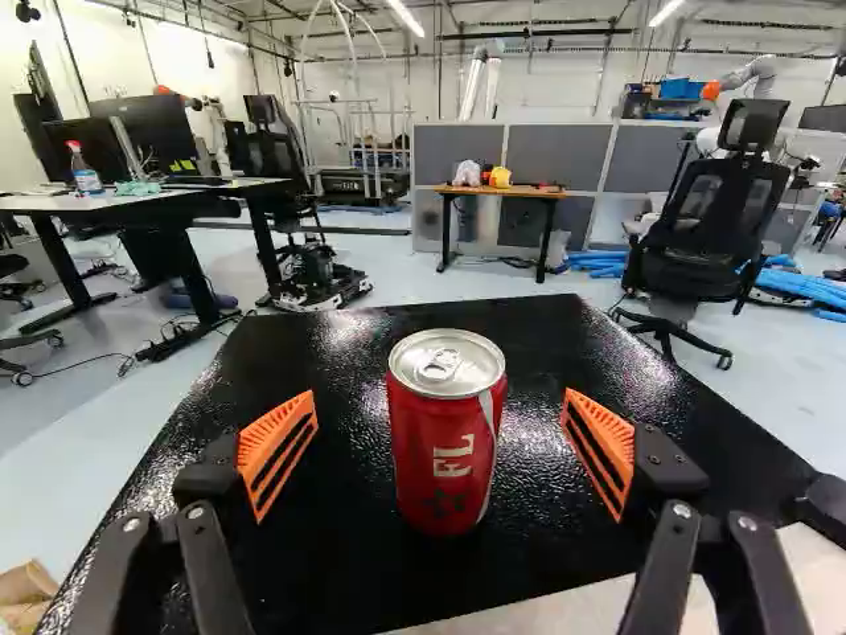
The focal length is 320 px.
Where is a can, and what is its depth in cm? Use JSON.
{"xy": [448, 458], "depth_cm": 14.7}
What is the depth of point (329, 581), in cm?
15.8
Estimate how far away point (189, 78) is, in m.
6.12
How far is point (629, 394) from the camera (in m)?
0.28
